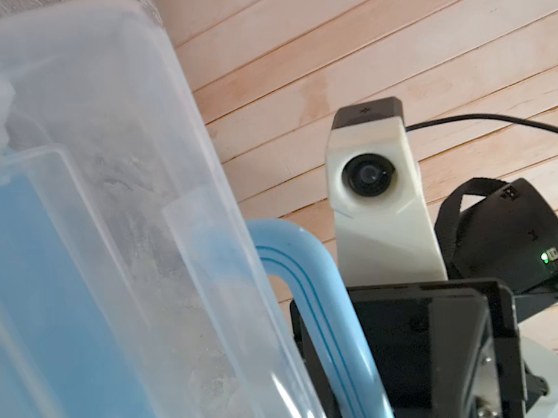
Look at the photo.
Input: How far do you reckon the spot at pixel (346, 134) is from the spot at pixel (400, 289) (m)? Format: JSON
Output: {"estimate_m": 0.072}
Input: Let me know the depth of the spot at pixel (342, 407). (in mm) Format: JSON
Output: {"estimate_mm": 141}
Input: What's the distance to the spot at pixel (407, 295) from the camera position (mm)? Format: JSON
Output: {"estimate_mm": 179}
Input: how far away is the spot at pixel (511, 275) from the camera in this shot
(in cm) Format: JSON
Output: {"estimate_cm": 23.5}
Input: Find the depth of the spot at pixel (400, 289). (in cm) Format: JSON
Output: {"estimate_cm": 18.9}
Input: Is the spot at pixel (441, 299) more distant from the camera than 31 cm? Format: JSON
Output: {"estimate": false}
